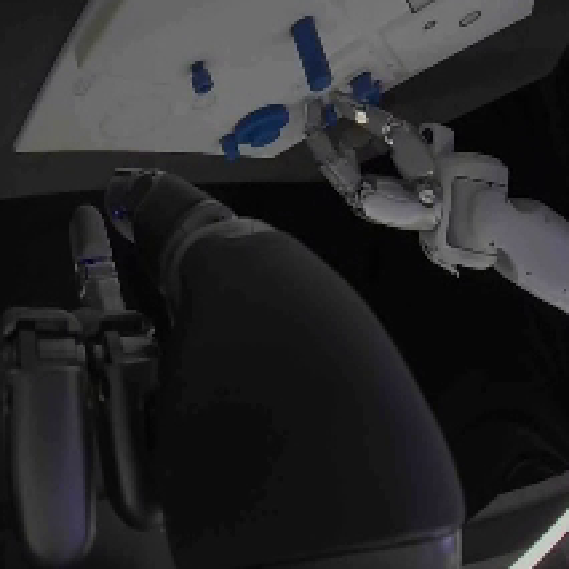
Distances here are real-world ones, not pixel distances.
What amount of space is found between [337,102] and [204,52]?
0.202 metres

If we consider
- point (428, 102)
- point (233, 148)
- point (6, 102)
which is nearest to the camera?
point (6, 102)

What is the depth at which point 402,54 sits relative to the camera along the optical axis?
34.5 centimetres

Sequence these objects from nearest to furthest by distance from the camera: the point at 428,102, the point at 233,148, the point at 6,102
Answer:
1. the point at 6,102
2. the point at 233,148
3. the point at 428,102

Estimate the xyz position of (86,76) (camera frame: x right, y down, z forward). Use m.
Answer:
(-0.115, -0.104, 0.181)

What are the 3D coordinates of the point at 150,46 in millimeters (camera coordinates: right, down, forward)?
(-67, -105, 169)

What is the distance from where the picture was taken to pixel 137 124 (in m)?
0.273

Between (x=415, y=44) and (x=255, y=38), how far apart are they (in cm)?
20.5

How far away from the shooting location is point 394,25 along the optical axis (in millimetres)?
280

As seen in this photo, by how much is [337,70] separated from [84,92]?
9.23 inches

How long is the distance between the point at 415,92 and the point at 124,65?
17.90 inches

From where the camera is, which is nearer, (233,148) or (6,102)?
(6,102)

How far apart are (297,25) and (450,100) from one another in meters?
0.527

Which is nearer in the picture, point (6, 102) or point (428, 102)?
point (6, 102)

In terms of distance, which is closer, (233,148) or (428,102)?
(233,148)

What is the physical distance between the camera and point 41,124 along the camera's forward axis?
0.660ft

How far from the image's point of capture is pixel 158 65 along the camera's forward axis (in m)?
0.189

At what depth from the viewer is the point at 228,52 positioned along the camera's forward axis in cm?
21.1

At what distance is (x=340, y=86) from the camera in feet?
1.193

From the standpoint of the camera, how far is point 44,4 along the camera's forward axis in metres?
0.124

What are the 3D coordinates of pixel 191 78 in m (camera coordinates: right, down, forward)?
(-0.058, -0.111, 0.220)

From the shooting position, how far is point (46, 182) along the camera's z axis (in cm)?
29.7

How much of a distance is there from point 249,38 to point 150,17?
7.5cm
